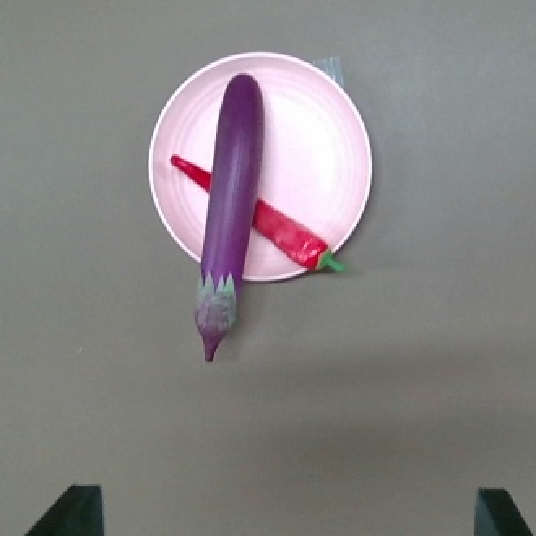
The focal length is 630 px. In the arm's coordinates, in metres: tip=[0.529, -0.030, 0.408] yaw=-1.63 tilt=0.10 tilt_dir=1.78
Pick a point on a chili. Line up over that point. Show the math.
Chili: at (268, 221)
Where the gripper would land: (364, 279)
Gap right in the picture: about -0.082 m
Gap up in the picture: about 0.054 m
Picture right, in the arm's axes = (cos(yaw), sin(yaw)) = (cos(-1.63), sin(-1.63)) = (-0.059, -0.998)
Picture up, in the arm's axes = (-sin(yaw), cos(yaw)) = (0.998, -0.059)
Move = gap right * picture right + gap up * picture up = -0.082 * (-0.059, -0.998) + 0.054 * (0.998, -0.059) = (0.059, 0.079) m
Goal = tip + move = (0.529, -0.030) + (0.059, 0.079) = (0.588, 0.049) m
Length of the move = sqrt(0.059^2 + 0.079^2) = 0.099 m
Lined up already (within 0.02 m)? 0.099 >= 0.02, so no
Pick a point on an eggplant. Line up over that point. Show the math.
Eggplant: at (228, 200)
Where the gripper would land: (364, 279)
Gap right in the picture: about -0.109 m
Gap up in the picture: about 0.074 m
Picture right, in the arm's axes = (cos(yaw), sin(yaw)) = (cos(-1.63), sin(-1.63)) = (-0.059, -0.998)
Picture up, in the arm's axes = (-sin(yaw), cos(yaw)) = (0.998, -0.059)
Move = gap right * picture right + gap up * picture up = -0.109 * (-0.059, -0.998) + 0.074 * (0.998, -0.059) = (0.080, 0.104) m
Goal = tip + move = (0.529, -0.030) + (0.080, 0.104) = (0.609, 0.074) m
Length of the move = sqrt(0.080^2 + 0.104^2) = 0.131 m
Lined up already (within 0.02 m)? 0.131 >= 0.02, so no
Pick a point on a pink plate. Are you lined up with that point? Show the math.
Pink plate: at (328, 142)
Where the gripper would land: (364, 279)
Gap right in the picture: about -0.030 m
Gap up in the picture: about 0.123 m
Picture right, in the arm's axes = (cos(yaw), sin(yaw)) = (cos(-1.63), sin(-1.63)) = (-0.059, -0.998)
Picture up, in the arm's axes = (-sin(yaw), cos(yaw)) = (0.998, -0.059)
Move = gap right * picture right + gap up * picture up = -0.030 * (-0.059, -0.998) + 0.123 * (0.998, -0.059) = (0.125, 0.023) m
Goal = tip + move = (0.529, -0.030) + (0.125, 0.023) = (0.654, -0.007) m
Length of the move = sqrt(0.125^2 + 0.023^2) = 0.127 m
Lined up (within 0.02 m)? 0.127 >= 0.02, so no
